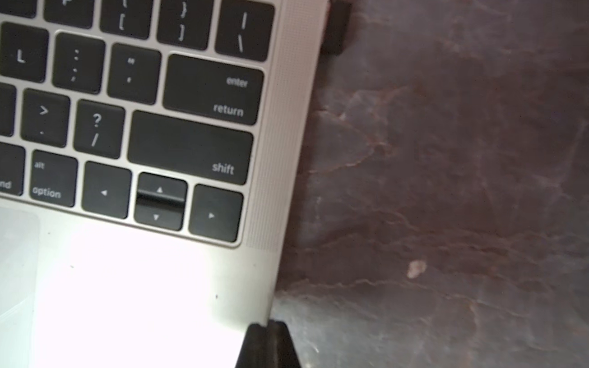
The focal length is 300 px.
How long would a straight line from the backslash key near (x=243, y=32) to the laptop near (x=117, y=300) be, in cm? 9.3 centimeters
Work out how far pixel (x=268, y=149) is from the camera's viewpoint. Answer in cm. 9.5 centimeters
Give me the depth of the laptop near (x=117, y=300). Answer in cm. 10.1 centimeters
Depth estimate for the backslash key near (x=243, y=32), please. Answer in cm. 8.7 centimeters
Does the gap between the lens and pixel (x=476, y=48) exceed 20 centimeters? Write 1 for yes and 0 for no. 0
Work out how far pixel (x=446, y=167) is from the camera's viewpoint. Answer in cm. 10.9 centimeters
